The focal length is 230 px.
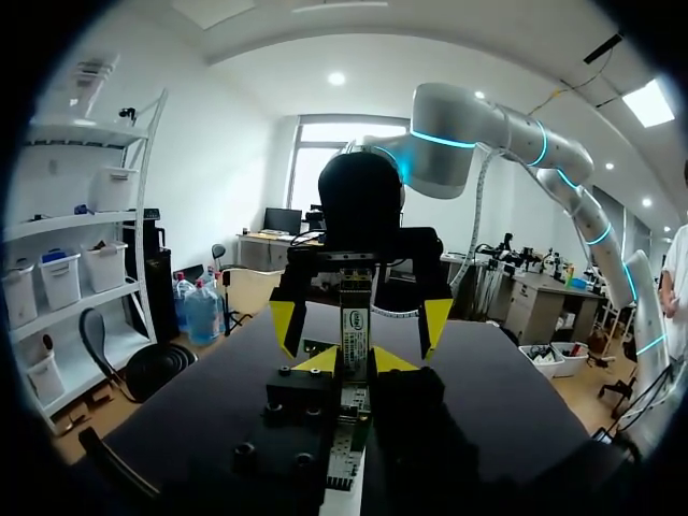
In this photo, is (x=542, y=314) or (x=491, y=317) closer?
(x=542, y=314)

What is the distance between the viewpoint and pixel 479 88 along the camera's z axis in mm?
1495

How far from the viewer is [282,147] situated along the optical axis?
3003mm

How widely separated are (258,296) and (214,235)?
1374mm

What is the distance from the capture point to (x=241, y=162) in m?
2.37

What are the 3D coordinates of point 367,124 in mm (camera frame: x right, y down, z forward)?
(180, -1978, 2791)

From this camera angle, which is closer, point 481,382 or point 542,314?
point 481,382

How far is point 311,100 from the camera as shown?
7.774 feet

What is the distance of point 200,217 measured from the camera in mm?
1932

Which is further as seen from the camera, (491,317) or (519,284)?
(491,317)

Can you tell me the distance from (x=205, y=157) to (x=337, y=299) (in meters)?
2.33

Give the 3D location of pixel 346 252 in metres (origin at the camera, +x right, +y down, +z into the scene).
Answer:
(-0.007, -0.009, 0.198)

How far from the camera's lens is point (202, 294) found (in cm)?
140.8

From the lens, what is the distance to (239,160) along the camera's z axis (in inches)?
91.29

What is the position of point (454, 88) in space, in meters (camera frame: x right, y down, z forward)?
(0.126, -0.220, 0.202)

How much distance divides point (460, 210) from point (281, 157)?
8.825 feet

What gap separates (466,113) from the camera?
0.21 meters

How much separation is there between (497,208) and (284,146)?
3.17 m

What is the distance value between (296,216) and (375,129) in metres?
1.69

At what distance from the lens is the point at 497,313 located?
200.0 cm

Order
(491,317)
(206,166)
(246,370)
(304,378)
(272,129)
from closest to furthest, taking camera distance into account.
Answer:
(304,378) < (246,370) < (206,166) < (491,317) < (272,129)

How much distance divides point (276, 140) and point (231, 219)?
4.884 ft

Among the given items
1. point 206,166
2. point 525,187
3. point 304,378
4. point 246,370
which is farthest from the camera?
point 525,187
